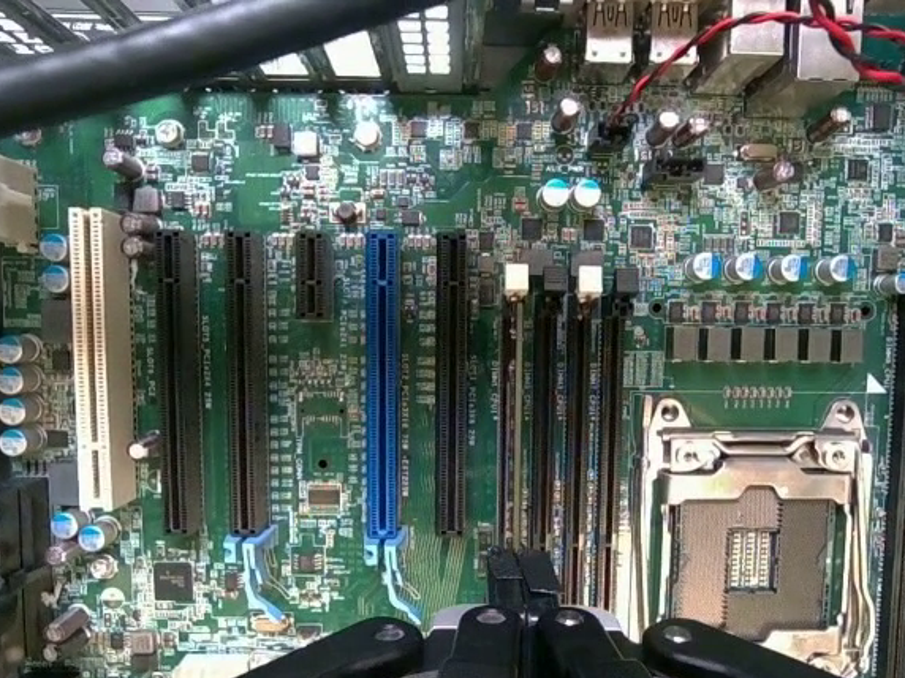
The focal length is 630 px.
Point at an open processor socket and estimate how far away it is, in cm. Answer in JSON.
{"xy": [752, 546], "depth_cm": 19.6}
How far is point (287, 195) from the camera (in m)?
0.187
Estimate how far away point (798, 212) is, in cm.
19.0
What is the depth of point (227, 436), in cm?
19.1
